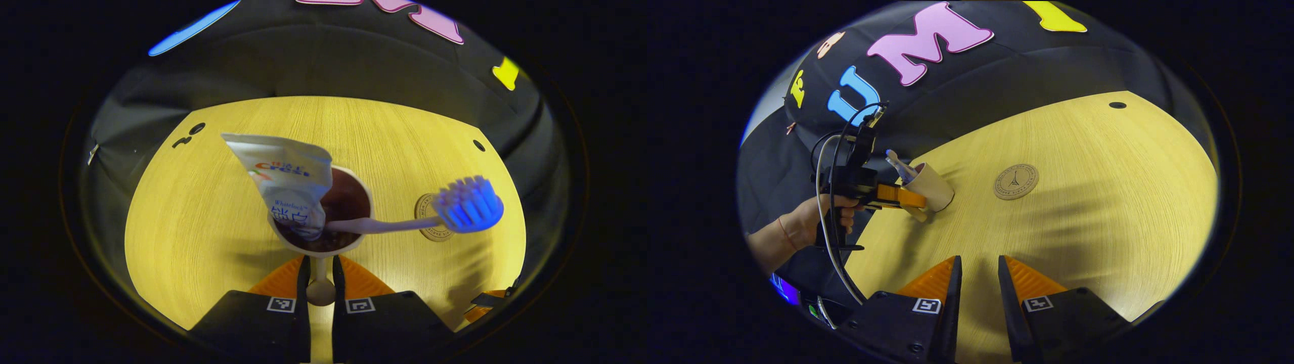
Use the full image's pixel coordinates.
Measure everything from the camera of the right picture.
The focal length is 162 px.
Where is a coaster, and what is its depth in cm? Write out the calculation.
Location: (1016, 182)
Opposite edges: (994, 191), (1038, 173)
Size in pixels = sqrt((1038 - 994)^2 + (191 - 173)^2) = 48 px
True size ≈ 9.1 cm
Distance from the camera = focal length * true size / size in pixels = 162 * 9.1 / 48 = 30.7 cm
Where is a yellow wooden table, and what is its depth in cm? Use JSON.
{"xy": [1101, 202], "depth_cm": 16.3}
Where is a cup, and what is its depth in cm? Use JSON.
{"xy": [934, 190], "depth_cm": 33.9}
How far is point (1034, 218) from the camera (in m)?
0.216
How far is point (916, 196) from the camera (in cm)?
31.8
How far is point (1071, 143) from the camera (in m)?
0.274
